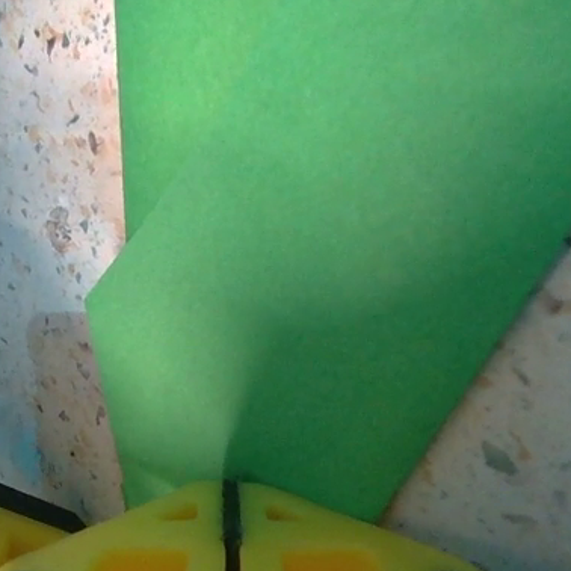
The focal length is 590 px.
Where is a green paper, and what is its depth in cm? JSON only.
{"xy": [449, 82], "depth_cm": 5.8}
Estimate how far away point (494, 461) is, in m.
0.066
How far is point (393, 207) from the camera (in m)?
0.063
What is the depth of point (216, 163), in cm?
7.7
